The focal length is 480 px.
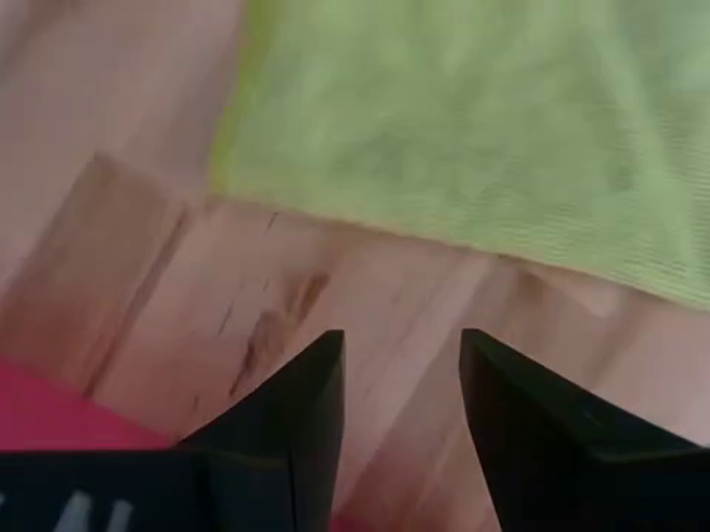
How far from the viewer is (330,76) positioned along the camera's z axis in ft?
0.54

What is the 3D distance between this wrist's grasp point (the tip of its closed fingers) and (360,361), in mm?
56

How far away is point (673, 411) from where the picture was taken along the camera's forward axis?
167 mm

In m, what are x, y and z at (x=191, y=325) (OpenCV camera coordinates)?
(-0.054, 0.020, 0.160)

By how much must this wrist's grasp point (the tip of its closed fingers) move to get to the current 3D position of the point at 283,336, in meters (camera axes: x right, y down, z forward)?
(-0.036, 0.005, 0.053)

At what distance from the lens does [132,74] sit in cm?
16.1

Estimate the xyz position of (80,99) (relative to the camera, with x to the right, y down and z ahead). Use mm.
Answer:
(-91, -55, 160)

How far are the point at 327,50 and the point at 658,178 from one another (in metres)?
0.12

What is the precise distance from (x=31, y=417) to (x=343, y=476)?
0.341 ft

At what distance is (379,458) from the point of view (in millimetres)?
162

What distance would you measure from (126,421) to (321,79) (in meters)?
0.13

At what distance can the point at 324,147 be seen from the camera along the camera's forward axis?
163 millimetres

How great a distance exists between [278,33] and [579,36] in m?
0.10

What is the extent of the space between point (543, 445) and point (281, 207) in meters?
0.12

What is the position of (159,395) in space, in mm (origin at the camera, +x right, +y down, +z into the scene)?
(-65, 43, 159)

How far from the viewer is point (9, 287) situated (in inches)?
6.21

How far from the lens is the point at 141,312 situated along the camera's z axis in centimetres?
16.0

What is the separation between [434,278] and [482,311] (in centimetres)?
2.0

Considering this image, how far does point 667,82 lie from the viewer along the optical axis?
0.17 meters

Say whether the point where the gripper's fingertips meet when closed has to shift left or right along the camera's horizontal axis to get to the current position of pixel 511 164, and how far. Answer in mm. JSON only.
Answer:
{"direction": "right", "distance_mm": 42}

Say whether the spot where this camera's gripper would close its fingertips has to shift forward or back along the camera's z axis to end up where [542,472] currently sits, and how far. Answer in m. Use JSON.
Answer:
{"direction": "back", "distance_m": 0.041}

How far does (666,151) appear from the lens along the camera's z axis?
16.9 centimetres
